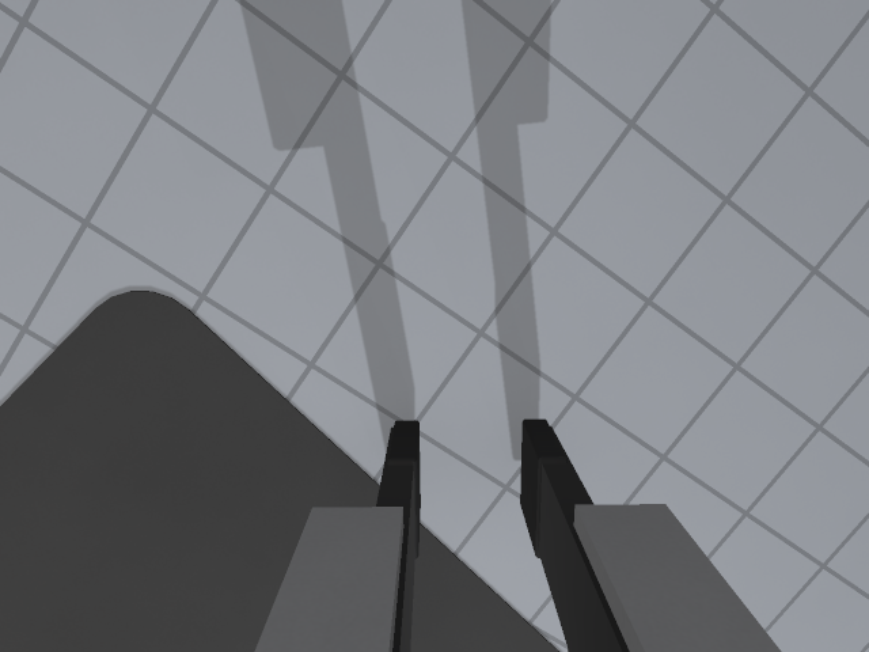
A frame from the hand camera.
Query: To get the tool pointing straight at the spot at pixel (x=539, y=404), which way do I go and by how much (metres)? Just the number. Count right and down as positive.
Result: 0.020, -0.015
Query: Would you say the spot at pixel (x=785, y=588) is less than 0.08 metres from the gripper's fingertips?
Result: no
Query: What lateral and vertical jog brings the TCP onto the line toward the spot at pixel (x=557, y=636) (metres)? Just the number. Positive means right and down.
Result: 0.029, 0.063
